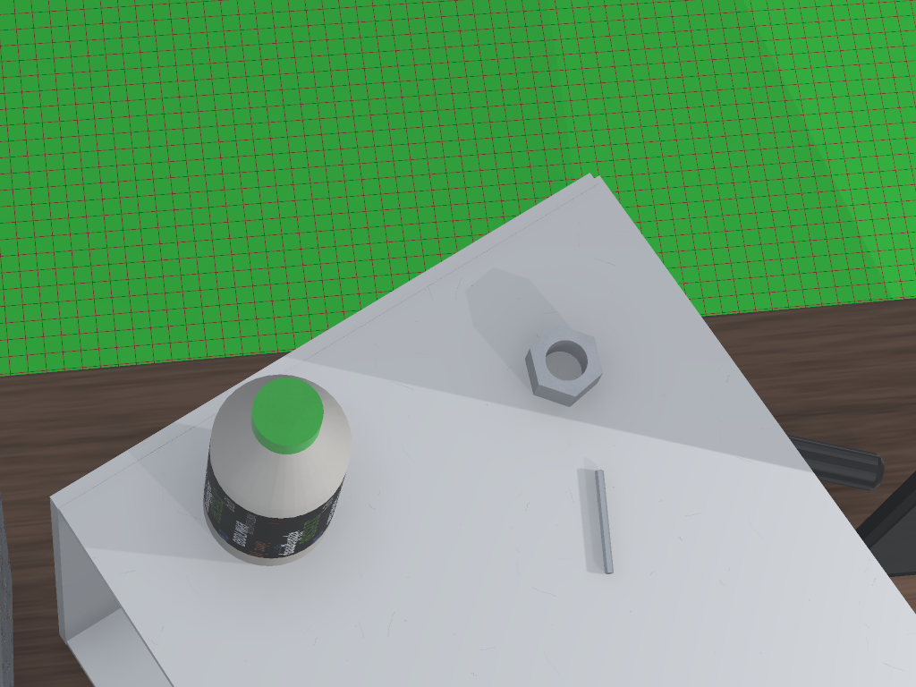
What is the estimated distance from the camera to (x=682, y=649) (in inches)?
50.11

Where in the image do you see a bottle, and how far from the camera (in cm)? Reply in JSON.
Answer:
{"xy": [275, 469], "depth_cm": 115.2}

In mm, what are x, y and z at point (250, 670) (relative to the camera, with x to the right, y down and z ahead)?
(-95, 150, 1244)

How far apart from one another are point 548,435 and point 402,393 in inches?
2.87

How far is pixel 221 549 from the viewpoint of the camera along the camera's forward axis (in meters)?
1.261

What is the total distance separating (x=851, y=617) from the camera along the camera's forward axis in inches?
50.71

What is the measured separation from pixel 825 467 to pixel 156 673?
1.343 feet

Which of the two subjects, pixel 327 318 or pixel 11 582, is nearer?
pixel 11 582

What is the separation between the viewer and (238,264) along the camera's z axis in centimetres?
251.7

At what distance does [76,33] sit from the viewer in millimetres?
2572

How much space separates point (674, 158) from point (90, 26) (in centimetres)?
57.2

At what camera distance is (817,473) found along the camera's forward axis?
5.260ft

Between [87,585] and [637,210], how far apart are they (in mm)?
1236

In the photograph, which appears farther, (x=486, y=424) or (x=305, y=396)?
(x=486, y=424)

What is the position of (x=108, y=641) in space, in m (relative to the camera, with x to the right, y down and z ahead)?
(-0.197, 0.168, 1.527)

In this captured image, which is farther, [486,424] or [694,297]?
[694,297]

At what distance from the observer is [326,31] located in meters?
2.605

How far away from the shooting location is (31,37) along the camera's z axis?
8.417 feet
